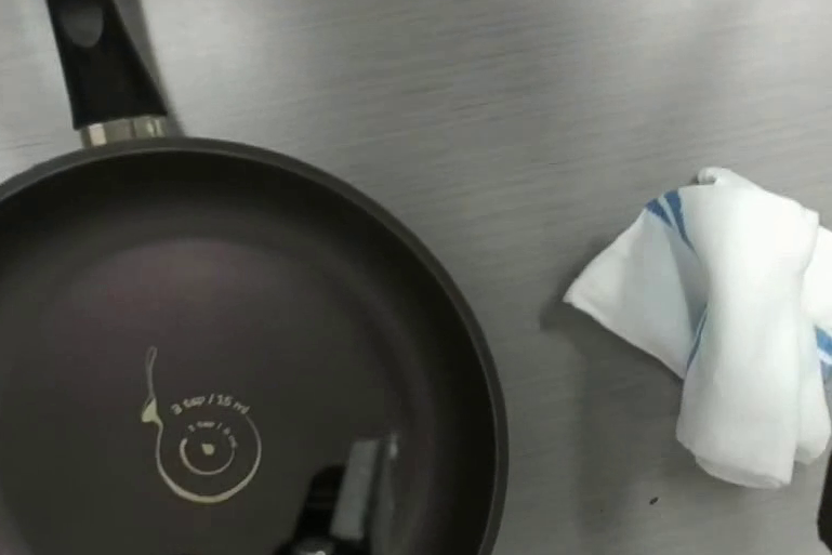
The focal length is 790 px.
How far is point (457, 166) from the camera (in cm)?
44.5
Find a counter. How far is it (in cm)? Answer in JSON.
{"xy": [518, 153], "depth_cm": 44.8}
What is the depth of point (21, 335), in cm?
42.6
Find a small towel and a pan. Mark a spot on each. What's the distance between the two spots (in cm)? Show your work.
Small towel: at (751, 331), depth ≈ 39.9 cm
Pan: at (183, 337), depth ≈ 43.5 cm
Gap across the image ≈ 29.8 cm
Depth gap = 43.5 - 39.9 = 3.6 cm
Total distance = √(gap across the image² + depth gap²) = √(29.8² + 3.6²) = 30.0 cm
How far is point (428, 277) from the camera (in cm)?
40.0
